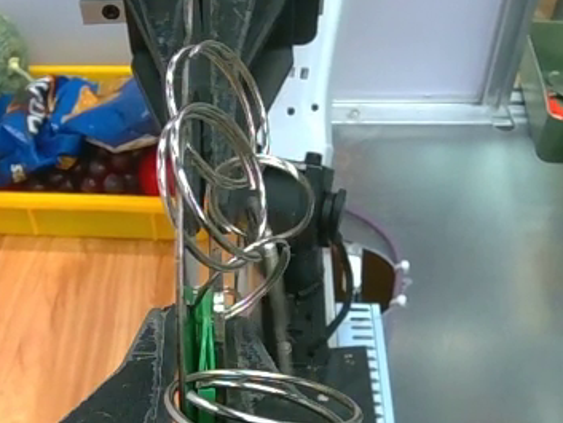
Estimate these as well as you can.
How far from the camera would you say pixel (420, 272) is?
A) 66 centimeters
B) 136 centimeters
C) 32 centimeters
A
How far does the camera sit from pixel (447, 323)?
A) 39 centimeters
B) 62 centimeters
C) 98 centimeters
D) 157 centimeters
B
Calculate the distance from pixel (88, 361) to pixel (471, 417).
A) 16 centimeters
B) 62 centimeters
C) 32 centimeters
C
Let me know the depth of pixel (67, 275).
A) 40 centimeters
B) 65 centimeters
B
